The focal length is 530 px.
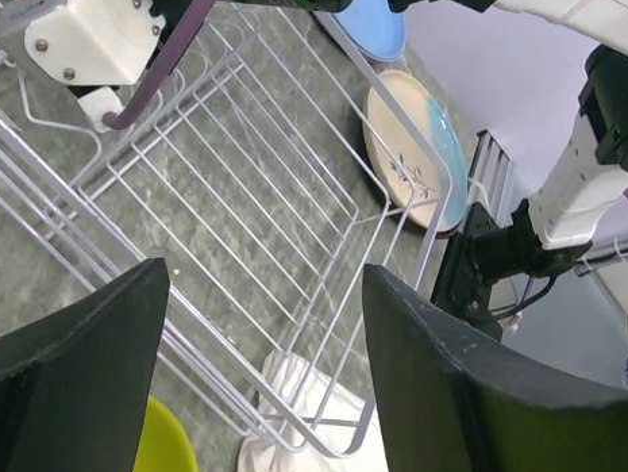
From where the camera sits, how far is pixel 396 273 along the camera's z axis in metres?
0.60

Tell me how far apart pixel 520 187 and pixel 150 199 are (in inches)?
28.12

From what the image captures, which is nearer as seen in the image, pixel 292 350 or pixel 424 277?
pixel 292 350

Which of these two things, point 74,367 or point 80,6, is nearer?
point 74,367

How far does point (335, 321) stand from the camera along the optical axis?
504mm

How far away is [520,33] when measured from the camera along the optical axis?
78.8cm

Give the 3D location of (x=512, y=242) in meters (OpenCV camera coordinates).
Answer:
(0.240, 0.008, 0.654)

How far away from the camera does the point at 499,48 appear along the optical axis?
2.667 feet

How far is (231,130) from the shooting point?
0.49m

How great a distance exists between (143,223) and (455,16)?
62.3 centimetres

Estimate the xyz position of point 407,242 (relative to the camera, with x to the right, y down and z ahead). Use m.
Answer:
(0.109, 0.007, 0.635)

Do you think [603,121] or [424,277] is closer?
[603,121]

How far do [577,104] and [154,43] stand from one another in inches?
29.41

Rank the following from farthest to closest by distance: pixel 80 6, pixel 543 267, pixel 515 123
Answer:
1. pixel 515 123
2. pixel 543 267
3. pixel 80 6

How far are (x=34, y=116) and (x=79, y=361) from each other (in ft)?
1.09

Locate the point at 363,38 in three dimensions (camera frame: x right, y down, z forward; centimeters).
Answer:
(6.6, -26.4, 69.9)

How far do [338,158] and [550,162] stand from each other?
0.49m

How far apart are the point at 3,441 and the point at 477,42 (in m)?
0.87

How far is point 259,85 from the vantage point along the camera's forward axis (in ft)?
1.78

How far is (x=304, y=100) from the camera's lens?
0.59m

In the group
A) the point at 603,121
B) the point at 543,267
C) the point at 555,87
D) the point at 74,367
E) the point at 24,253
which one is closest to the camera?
the point at 74,367

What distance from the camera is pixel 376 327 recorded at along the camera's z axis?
0.448 feet

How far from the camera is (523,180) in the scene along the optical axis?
948mm
